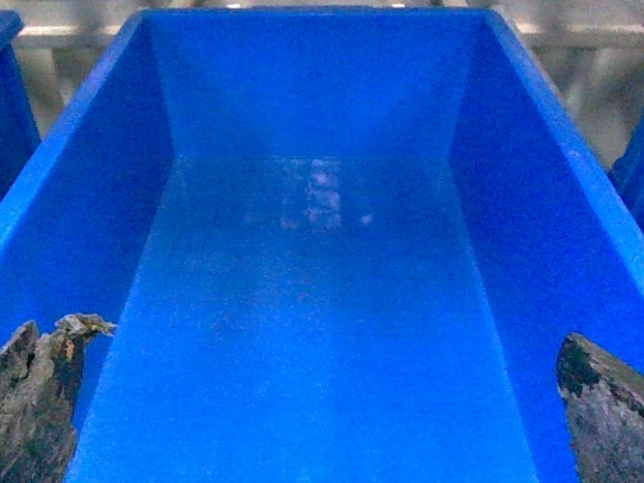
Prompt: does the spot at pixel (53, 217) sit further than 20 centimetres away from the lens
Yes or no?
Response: yes

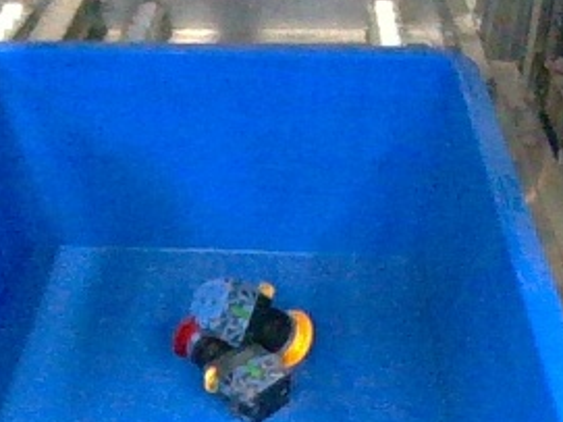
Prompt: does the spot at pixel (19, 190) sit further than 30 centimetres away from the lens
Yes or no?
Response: yes

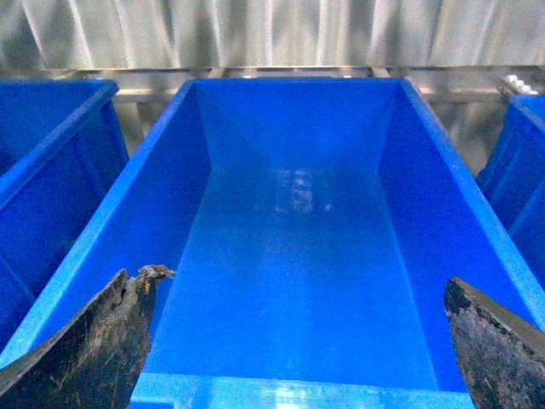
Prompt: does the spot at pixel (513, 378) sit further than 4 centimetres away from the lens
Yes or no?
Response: yes

